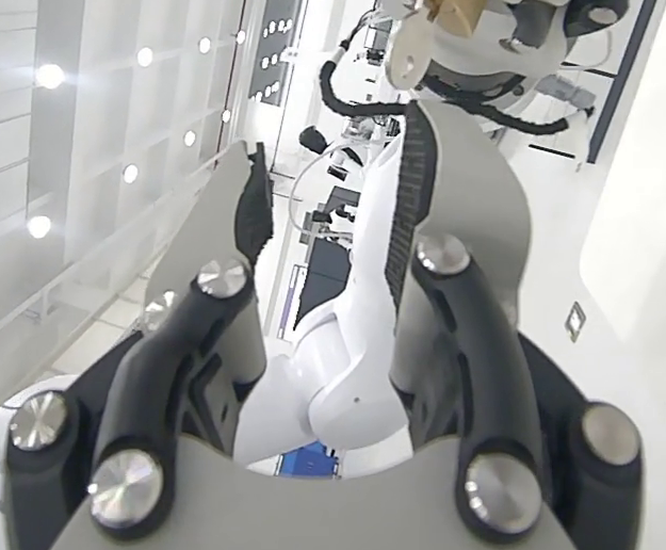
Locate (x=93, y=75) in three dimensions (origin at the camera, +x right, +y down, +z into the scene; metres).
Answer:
(-2.557, -2.113, 5.018)

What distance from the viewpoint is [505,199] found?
114mm

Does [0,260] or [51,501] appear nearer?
[51,501]

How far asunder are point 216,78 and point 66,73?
9.425 feet

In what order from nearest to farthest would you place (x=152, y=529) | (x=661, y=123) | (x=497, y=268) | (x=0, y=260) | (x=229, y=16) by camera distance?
(x=152, y=529), (x=497, y=268), (x=661, y=123), (x=0, y=260), (x=229, y=16)

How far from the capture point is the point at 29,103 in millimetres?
4536

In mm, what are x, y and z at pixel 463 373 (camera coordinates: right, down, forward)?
(22, 15, 90)

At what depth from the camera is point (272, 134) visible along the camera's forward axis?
7486 millimetres

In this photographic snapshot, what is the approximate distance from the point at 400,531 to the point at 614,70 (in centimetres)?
248.0

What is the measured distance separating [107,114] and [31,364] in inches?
120.45

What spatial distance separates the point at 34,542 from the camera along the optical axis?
0.265 feet

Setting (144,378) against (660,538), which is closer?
(144,378)

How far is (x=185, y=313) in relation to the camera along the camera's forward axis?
0.100 meters

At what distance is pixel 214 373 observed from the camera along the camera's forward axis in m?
0.101

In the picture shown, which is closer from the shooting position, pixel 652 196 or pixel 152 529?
pixel 152 529

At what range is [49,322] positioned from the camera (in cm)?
610.8

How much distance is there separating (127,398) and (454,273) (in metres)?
0.061

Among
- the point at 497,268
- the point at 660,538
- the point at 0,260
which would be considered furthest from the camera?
the point at 0,260

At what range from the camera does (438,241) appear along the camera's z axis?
4.19 inches

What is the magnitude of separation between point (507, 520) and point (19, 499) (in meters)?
0.071

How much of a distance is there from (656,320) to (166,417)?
47.4 cm

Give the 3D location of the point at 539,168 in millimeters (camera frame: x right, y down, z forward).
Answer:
(1183, -592, 2825)

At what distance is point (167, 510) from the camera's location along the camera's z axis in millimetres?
77
